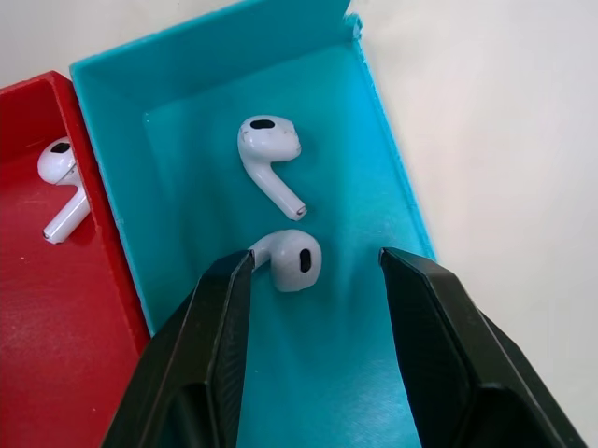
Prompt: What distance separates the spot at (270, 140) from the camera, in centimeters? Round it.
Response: 10 cm

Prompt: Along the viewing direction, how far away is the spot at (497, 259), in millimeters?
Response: 109 mm

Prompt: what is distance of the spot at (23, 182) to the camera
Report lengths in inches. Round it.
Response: 5 in

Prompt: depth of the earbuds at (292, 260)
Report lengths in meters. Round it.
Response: 0.10 m

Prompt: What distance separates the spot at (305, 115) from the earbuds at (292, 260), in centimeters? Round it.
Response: 4 cm

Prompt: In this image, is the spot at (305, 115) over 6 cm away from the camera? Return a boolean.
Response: true

